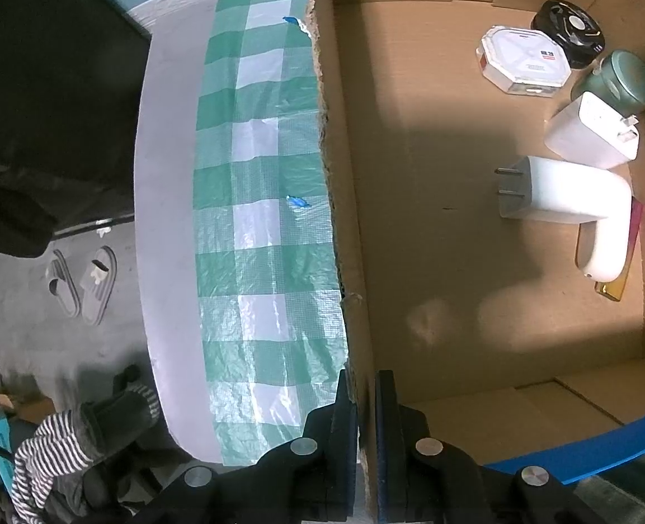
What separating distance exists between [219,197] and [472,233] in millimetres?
167

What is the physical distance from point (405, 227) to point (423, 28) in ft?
0.513

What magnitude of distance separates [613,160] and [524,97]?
3.09 inches

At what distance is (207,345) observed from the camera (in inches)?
8.84

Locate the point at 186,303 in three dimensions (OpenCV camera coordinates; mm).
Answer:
(-96, 28, 227)

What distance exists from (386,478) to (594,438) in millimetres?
115

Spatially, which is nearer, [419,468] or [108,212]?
[419,468]

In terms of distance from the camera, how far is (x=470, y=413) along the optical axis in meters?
0.167

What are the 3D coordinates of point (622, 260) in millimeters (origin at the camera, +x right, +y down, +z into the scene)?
(183, -5, 152)

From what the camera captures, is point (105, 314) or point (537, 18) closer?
point (537, 18)

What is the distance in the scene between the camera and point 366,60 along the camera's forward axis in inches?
8.29

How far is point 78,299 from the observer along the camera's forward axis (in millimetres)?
1064

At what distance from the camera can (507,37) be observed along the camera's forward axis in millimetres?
176

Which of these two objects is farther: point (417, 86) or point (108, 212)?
point (108, 212)

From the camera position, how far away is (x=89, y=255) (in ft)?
3.462

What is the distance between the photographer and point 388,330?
0.202 metres

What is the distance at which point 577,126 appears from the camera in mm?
151
